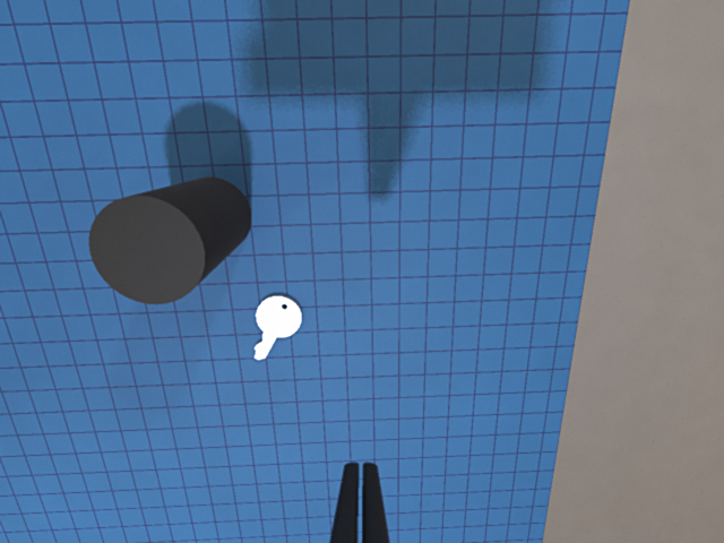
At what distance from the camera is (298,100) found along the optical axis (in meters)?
0.196

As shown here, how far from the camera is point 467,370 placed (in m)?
0.247

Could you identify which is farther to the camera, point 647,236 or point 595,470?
point 595,470

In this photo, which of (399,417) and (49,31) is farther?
(399,417)

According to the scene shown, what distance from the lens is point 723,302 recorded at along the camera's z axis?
1.082 m

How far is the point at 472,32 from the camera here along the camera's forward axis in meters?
0.189

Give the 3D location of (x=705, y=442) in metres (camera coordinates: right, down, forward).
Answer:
(1.071, 0.535, 1.233)

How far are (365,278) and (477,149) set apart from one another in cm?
9.1

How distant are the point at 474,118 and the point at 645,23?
98.3 cm

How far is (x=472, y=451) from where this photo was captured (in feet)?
0.878

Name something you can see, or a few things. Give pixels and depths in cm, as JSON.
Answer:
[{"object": "key", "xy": [276, 321], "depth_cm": 22.9}, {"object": "cylinder", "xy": [167, 238], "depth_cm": 14.0}]

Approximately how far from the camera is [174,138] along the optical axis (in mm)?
199

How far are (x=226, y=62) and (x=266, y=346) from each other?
15.1cm

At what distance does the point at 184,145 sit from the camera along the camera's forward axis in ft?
0.658

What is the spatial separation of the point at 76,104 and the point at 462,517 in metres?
0.347

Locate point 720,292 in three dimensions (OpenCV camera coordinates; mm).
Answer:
(971, 57, 1072)

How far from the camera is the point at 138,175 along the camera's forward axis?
8.04 inches

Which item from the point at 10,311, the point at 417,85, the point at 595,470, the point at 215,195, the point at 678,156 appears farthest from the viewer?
the point at 595,470
